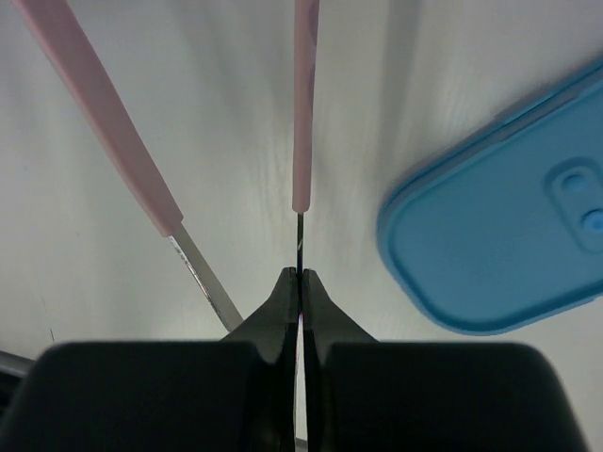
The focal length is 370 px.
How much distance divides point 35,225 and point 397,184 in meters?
0.255

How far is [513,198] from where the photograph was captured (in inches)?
6.65

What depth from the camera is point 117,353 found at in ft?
0.111

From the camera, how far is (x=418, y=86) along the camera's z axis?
0.165 metres

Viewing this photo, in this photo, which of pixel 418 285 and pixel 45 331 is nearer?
pixel 418 285

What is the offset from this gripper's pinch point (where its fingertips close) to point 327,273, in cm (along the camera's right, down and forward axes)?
(1.5, 0.7, 7.2)

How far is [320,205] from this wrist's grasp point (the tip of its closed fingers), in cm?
6.3

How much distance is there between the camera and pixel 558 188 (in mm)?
162

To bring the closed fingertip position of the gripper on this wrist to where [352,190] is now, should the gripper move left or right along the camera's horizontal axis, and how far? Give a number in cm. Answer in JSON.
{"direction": "right", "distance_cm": 2.7}

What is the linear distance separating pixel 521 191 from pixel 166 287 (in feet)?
0.738

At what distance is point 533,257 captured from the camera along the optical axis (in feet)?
0.585

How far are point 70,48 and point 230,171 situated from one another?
0.361 ft

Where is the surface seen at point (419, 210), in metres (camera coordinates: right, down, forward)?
(0.057, -0.010, 0.184)

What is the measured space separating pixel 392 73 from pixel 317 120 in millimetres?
41

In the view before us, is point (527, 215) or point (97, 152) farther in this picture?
point (97, 152)

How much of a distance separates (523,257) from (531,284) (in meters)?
0.017

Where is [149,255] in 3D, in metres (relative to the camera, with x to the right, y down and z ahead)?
(-0.106, 0.017, 0.250)

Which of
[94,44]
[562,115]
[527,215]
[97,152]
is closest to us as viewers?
[562,115]

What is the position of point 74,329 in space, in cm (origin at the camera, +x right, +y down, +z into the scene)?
(-19.4, 8.3, 30.7)

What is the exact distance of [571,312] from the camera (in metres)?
0.193

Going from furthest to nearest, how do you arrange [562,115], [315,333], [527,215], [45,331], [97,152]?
[45,331], [97,152], [527,215], [562,115], [315,333]

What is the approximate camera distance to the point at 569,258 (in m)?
0.174

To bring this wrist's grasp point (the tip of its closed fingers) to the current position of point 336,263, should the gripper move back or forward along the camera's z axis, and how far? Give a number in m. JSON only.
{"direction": "forward", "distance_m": 0.067}

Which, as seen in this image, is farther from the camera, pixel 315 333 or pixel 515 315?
pixel 515 315

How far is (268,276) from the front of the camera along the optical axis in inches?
9.16

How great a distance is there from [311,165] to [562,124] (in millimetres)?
112

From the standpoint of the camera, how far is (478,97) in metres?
0.161
